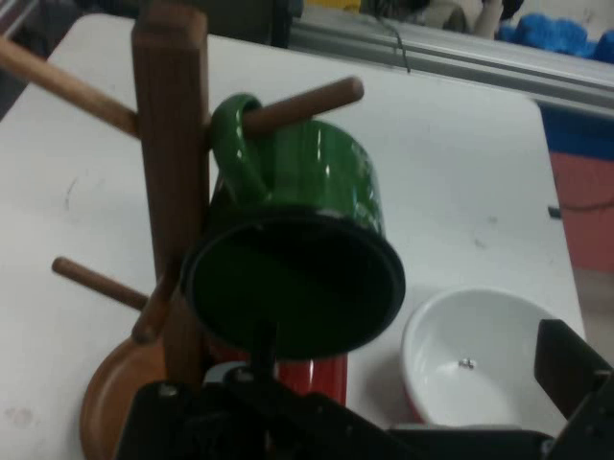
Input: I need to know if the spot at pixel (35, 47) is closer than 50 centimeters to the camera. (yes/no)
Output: No
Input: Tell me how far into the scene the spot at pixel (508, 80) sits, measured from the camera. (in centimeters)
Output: 93.4 centimeters
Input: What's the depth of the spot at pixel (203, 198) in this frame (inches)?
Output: 8.6 inches
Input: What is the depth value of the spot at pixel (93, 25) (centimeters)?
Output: 74.4 centimeters
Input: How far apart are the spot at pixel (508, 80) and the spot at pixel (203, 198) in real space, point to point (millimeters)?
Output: 832 millimeters
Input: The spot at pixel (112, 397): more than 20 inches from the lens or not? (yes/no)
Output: No
